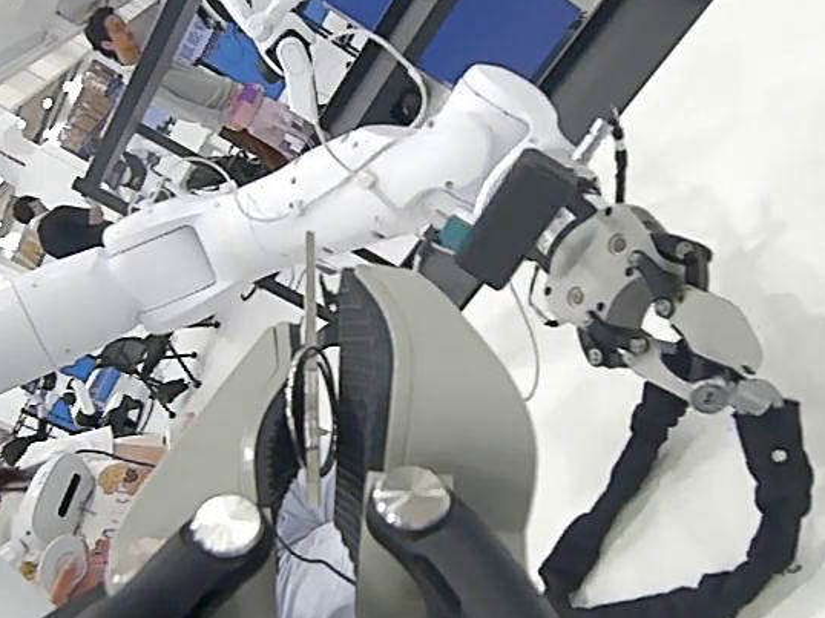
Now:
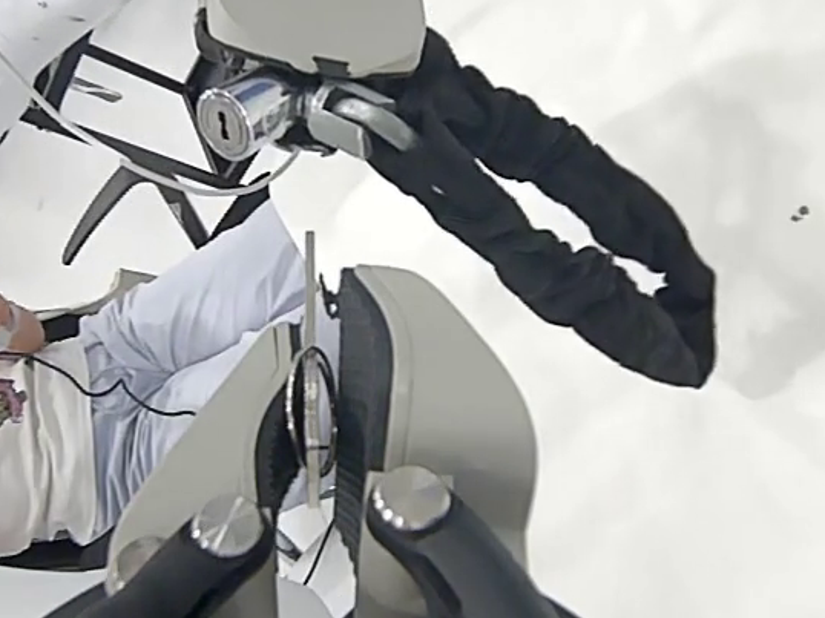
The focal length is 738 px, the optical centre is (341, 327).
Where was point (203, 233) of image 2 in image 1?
hidden
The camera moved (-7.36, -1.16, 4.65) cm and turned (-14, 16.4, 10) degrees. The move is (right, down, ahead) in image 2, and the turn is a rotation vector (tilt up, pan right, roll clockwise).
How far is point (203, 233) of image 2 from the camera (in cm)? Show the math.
Same point in image 1: hidden, so can't triangulate
Depth by eye ≈ 118.6 cm
